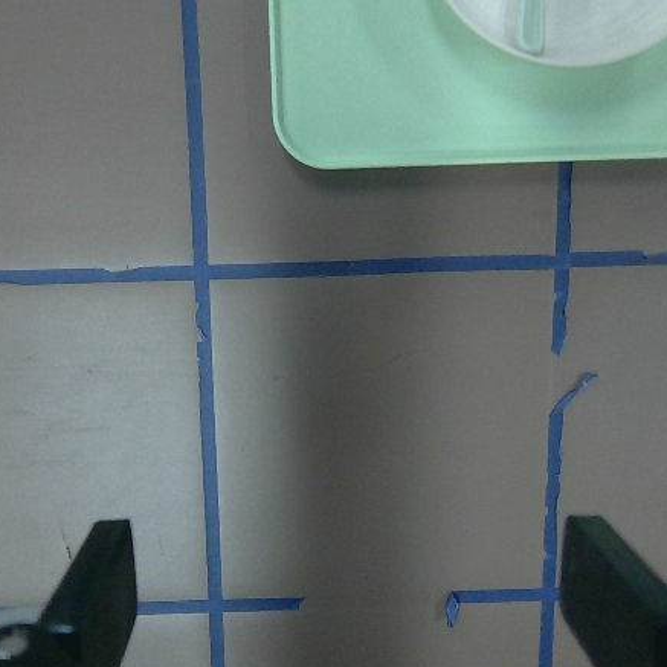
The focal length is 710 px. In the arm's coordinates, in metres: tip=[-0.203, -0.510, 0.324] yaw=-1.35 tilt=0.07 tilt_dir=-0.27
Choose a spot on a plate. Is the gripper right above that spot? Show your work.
Plate: pixel (545, 31)
Going straight down, the gripper lands at: (307, 351)
Offset right in the picture ≈ 0.155 m
Offset up in the picture ≈ 0.203 m
Picture right, in the arm's axes = (cos(yaw), sin(yaw)) = (cos(-1.35), sin(-1.35)) = (0.219, -0.976)
Picture up, in the arm's axes = (-sin(yaw), cos(yaw)) = (0.976, 0.219)
Move = offset right × picture right + offset up × picture up = 0.155 × (0.219, -0.976) + 0.203 × (0.976, 0.219) = (0.232, -0.107) m
Target = tip + move = (-0.203, -0.510) + (0.232, -0.107) = (0.029, -0.617) m
Length of the move = √(0.232² + (-0.107)²) = 0.255 m
Lined up (within 0.02 m)? 0.255 ≥ 0.02, so no
